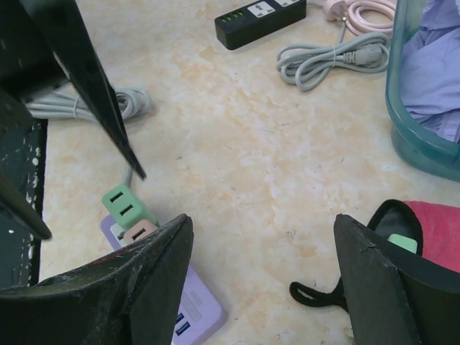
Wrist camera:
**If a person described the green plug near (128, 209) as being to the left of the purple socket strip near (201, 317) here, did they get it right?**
Yes.

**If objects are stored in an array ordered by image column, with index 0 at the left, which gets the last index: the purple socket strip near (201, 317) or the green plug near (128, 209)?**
The purple socket strip.

